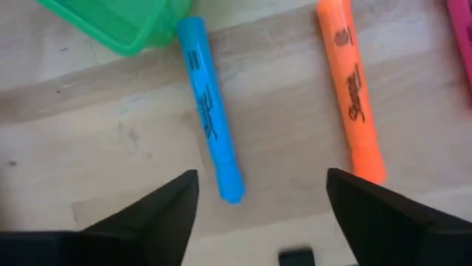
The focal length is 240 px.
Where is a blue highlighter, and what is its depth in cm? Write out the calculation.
Location: (210, 119)
Endpoints: (188, 18), (234, 203)
Apparent span = sqrt((234 - 188)^2 + (203 - 18)^2) = 191 px
Actual span ≈ 12.4 cm
Distance from the camera = focal length * actual span / apparent span = 240 * 12.4 / 191 = 15.6 cm
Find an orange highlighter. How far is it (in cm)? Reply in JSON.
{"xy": [353, 111], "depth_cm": 14.7}
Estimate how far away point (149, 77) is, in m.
0.17
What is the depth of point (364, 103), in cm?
14.5
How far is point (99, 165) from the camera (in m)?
0.18
